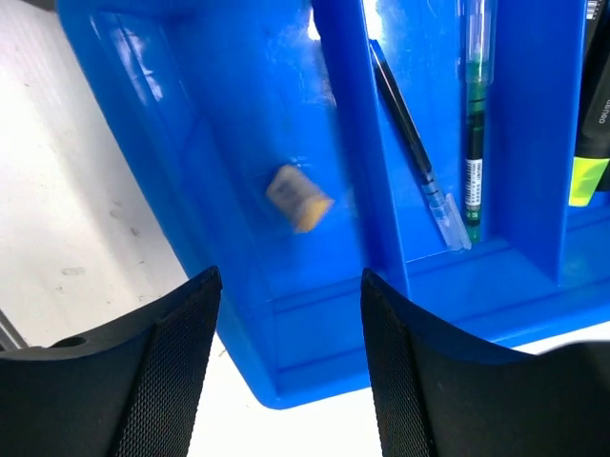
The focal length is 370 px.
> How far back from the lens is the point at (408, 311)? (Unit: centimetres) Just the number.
9.9
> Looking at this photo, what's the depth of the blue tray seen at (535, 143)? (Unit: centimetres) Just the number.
19.8
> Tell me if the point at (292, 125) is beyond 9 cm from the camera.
yes
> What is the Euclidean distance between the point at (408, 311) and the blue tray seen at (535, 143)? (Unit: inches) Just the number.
6.1
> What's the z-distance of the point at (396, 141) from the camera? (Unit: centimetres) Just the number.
21.7
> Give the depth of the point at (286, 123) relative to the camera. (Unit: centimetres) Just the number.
20.6
